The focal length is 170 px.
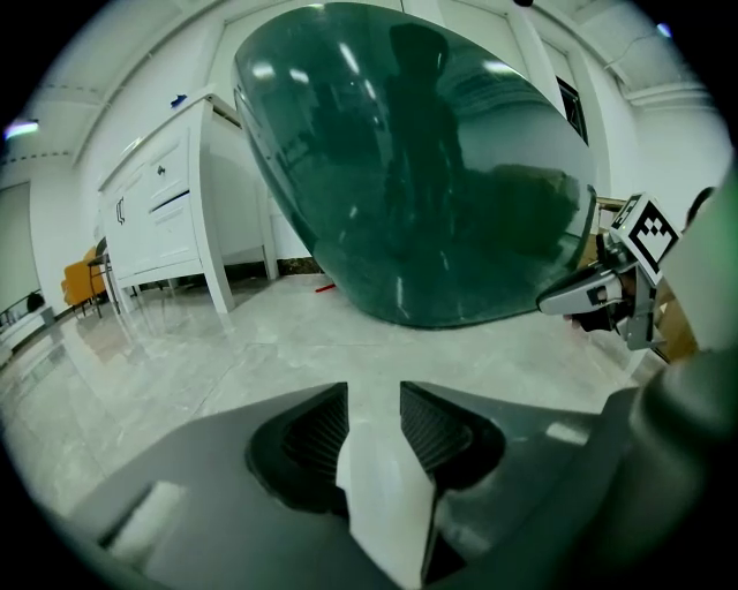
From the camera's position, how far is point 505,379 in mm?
236

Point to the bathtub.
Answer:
(427, 173)

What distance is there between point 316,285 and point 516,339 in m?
0.699

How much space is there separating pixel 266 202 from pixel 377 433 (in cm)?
98.8

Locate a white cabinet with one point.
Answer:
[173, 195]

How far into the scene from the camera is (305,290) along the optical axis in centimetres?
65.6

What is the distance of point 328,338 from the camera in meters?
0.373

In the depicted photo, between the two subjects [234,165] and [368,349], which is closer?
[368,349]

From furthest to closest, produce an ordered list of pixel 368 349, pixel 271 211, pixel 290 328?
pixel 271 211
pixel 290 328
pixel 368 349

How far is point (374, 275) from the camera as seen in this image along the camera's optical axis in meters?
0.337

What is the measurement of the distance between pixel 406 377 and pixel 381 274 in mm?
189

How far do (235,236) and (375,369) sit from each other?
2.311 ft

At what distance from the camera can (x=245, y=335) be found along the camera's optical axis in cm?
37.5

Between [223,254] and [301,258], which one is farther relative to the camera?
[301,258]

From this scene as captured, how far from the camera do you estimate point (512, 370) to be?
25.1cm

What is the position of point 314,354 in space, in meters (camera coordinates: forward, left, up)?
(0.324, 0.114, -0.112)

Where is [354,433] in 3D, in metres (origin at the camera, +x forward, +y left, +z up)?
(0.184, 0.022, -0.170)

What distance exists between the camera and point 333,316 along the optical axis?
464mm

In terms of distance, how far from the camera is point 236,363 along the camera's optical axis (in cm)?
28.7
